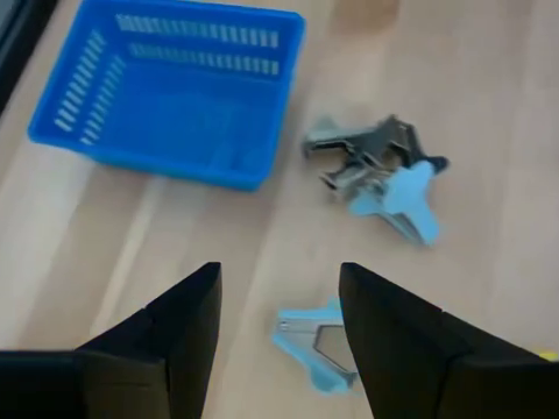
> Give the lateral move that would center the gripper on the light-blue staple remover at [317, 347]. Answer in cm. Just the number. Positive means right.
3.4
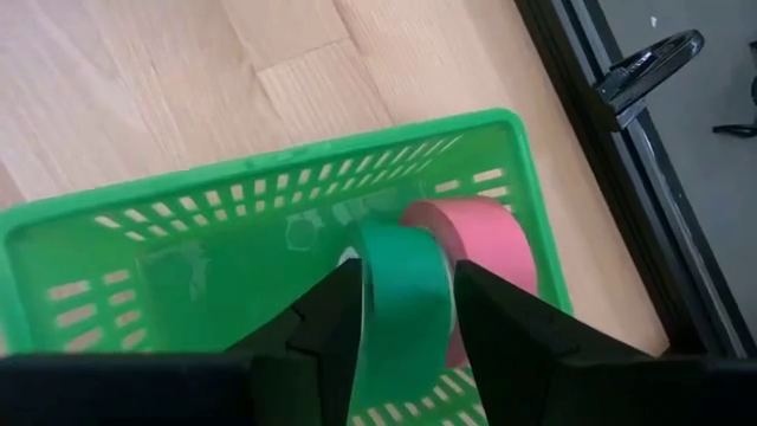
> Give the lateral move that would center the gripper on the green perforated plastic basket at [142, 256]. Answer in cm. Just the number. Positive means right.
-9.7
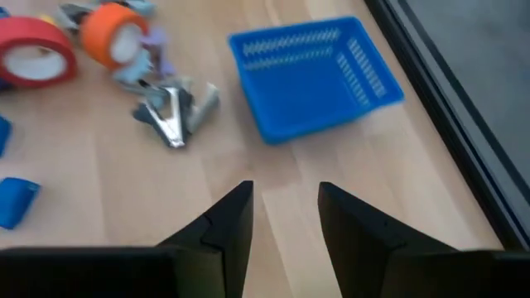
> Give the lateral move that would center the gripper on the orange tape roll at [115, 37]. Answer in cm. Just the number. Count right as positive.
-14.8
